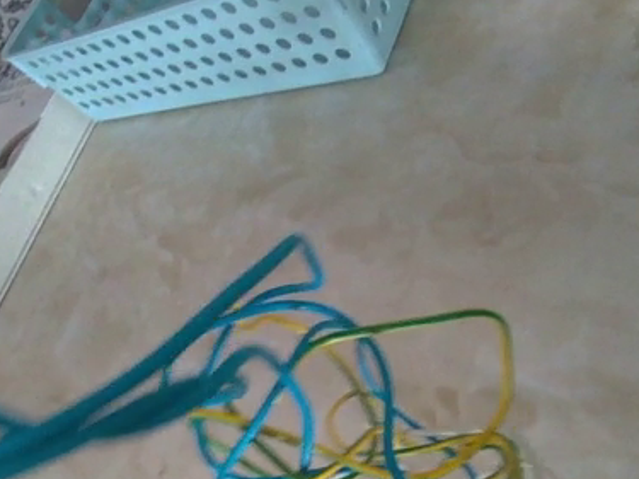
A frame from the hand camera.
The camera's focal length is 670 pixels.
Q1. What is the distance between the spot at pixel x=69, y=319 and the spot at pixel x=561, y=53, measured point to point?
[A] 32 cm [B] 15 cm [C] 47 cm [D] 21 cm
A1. A

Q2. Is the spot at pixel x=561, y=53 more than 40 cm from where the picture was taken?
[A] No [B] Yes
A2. A

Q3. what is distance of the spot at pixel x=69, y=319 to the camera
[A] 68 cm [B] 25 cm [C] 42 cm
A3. C

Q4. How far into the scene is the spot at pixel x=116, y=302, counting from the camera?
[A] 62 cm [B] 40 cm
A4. B

